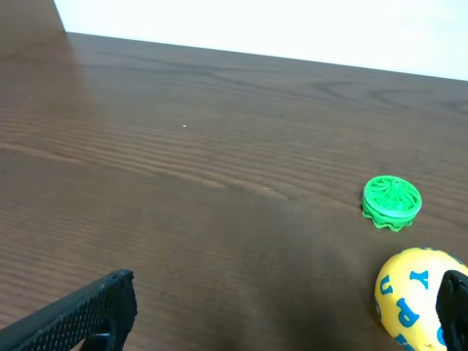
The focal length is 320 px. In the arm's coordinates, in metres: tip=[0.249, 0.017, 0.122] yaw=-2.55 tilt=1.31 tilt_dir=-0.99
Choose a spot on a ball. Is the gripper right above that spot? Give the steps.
Ball: at (412, 271)
Spot straight below the gripper: below the picture
Error right in the picture ≈ 0.083 m
Error up in the picture ≈ 0.055 m
Picture right, in the arm's axes = (cos(yaw), sin(yaw)) = (cos(-2.55), sin(-2.55)) = (-0.830, -0.558)
Picture up, in the arm's axes = (-sin(yaw), cos(yaw)) = (0.558, -0.830)
Move = error right × picture right + error up × picture up = 0.083 × (-0.830, -0.558) + 0.055 × (0.558, -0.830) = (-0.038, -0.092) m
Target = tip + move = (0.249, 0.017) + (-0.038, -0.092) = (0.211, -0.075) m
Length of the move = √((-0.038)² + (-0.092)²) = 0.100 m
Lined up (within 0.02 m)? 0.100 ≥ 0.02, so no
